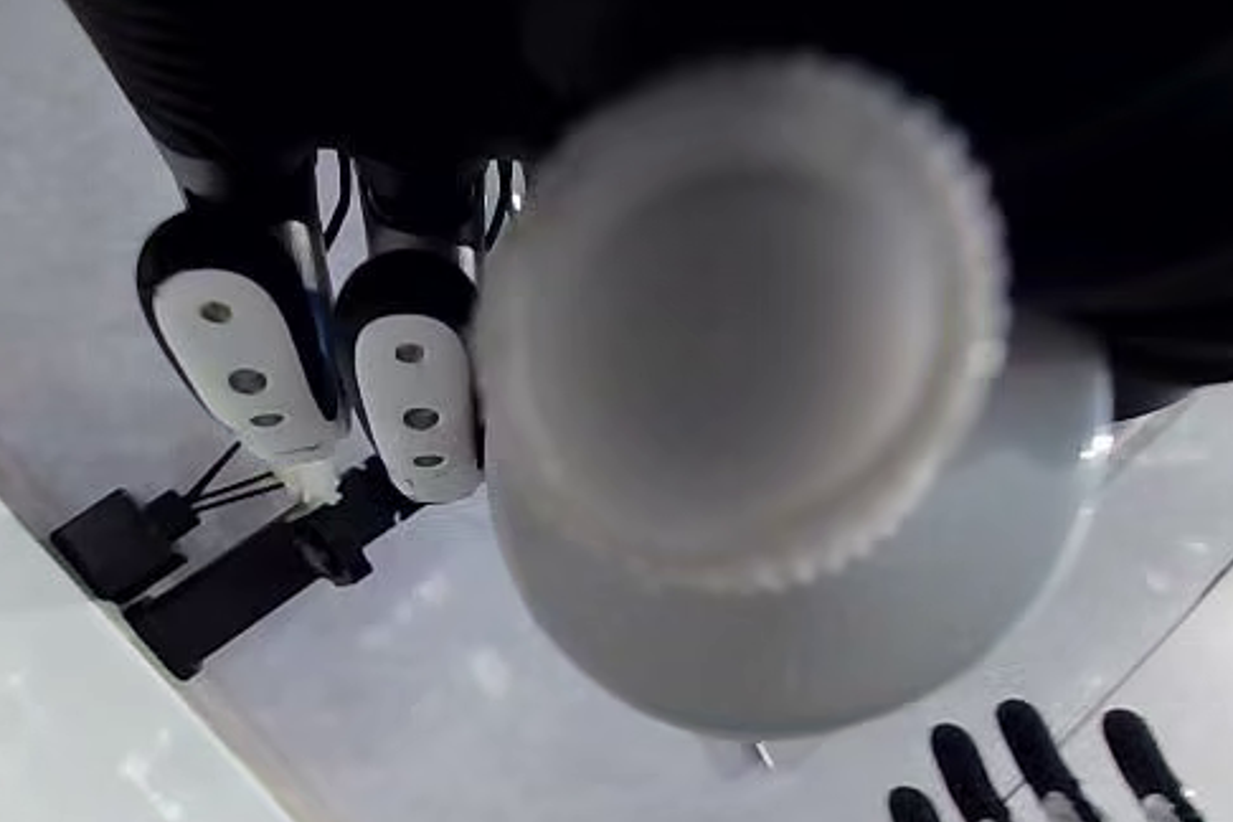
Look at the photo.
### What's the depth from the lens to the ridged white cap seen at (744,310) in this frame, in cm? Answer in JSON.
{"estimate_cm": 5.3}

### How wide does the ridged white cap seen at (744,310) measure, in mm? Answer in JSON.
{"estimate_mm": 35}

